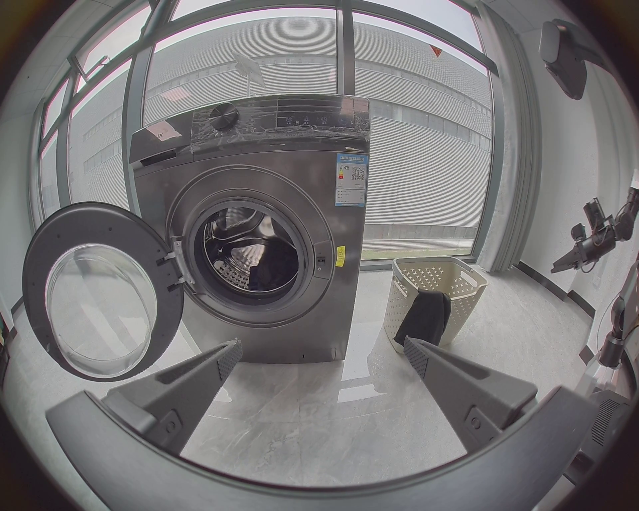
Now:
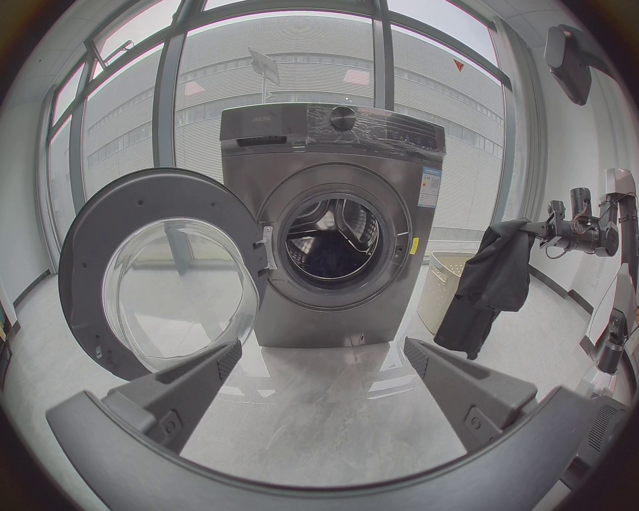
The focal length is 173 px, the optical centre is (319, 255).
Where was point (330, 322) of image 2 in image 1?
[263, 339]
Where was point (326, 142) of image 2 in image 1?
[210, 147]
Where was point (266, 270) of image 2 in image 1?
[179, 285]
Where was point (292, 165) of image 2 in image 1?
[184, 177]
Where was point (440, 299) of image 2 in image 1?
[402, 314]
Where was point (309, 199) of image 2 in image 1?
[205, 211]
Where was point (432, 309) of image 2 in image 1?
[395, 324]
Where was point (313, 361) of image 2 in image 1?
[254, 376]
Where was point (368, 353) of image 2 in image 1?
[314, 372]
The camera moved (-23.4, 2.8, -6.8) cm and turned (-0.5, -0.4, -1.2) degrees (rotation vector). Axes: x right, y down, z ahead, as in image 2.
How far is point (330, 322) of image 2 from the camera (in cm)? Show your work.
In image 1: (263, 339)
Lens distortion: too large to triangulate
Estimated depth ~ 60.9 cm
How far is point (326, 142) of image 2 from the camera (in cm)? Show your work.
In image 1: (210, 147)
Lens distortion: too large to triangulate
Estimated depth ~ 35.3 cm
